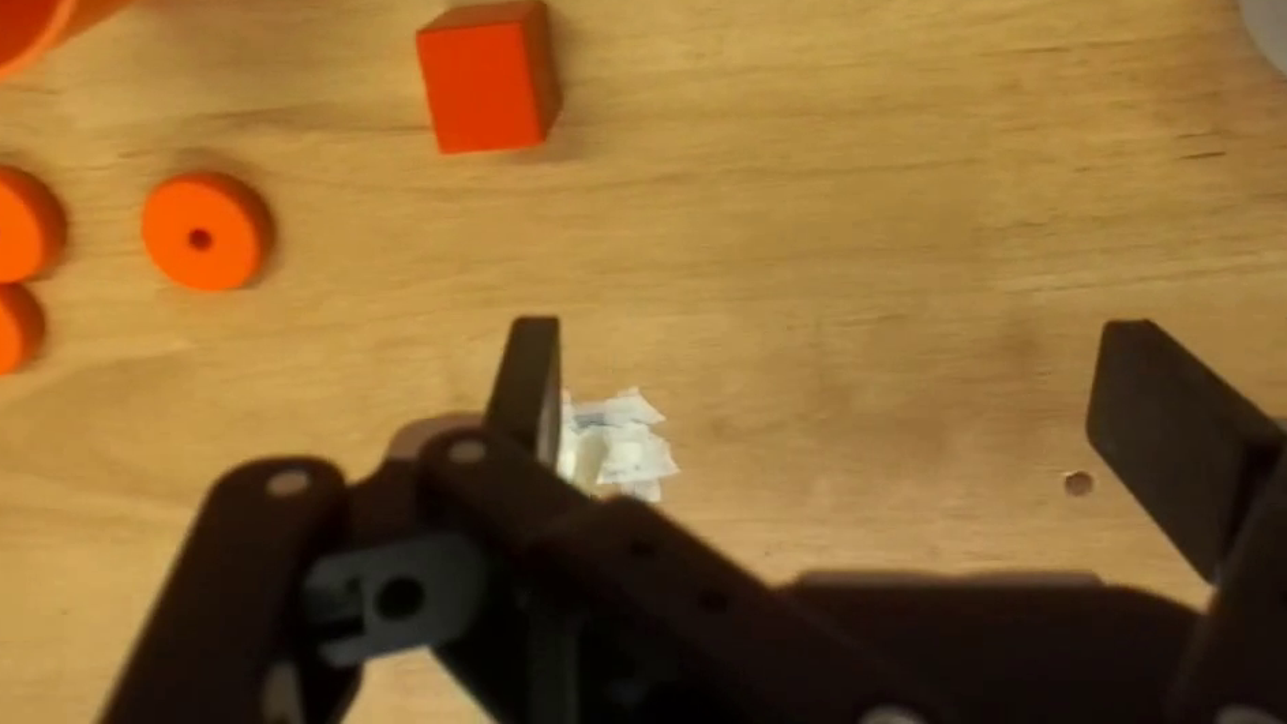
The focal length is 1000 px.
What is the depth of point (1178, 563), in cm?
32.9
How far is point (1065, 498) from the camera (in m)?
0.323
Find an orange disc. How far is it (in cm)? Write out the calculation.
Location: (206, 217)
Edge pixels: (142, 231), (271, 231)
Apparent span = 271 − 142 = 129 px
Physical span ≈ 3.8 cm
Depth = focal length × physical span ÷ apparent span = 1000 × 3.8 ÷ 129 = 29.5 cm
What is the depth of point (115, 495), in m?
0.352
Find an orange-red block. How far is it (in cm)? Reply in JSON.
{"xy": [486, 40], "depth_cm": 24.4}
